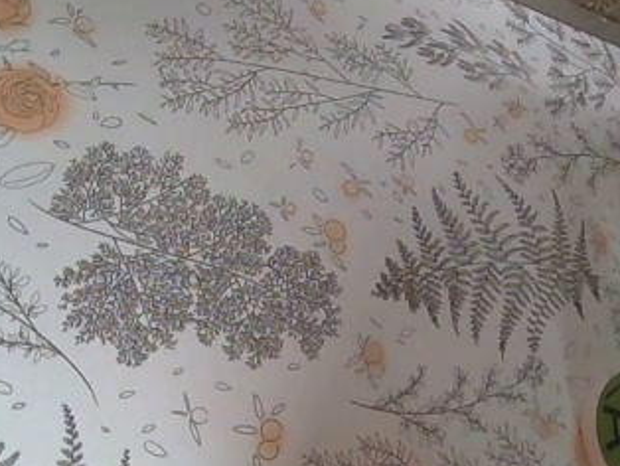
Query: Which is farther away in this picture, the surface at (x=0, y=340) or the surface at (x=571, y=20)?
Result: the surface at (x=571, y=20)
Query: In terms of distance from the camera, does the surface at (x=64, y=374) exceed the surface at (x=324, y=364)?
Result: no
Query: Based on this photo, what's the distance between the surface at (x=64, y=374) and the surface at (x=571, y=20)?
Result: about 39.5 cm
